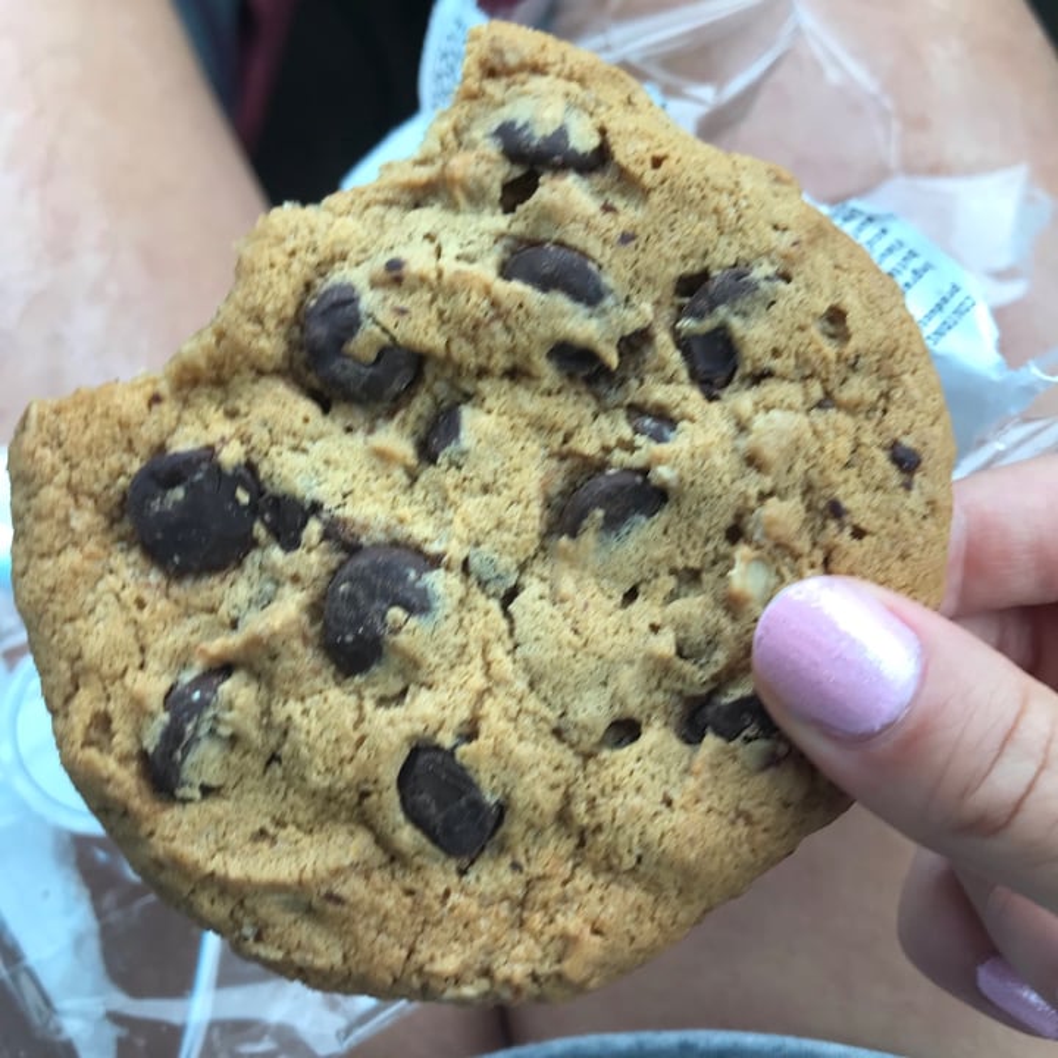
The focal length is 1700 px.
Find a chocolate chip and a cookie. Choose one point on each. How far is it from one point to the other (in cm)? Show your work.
Chocolate chip: at (193, 512), depth: about 14.5 cm
Cookie: at (481, 545), depth: about 14.7 cm
Offset in the image plane: about 2.5 cm
Depth offset = 14.7 - 14.5 = 0.2 cm
Straight-line distance = sqrt(offset in the image plane^2 + depth offset^2) = sqrt(2.5^2 + 0.2^2) = 2.5 cm
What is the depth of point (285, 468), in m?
0.147
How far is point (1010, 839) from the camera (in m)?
0.145
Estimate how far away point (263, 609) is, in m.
0.145
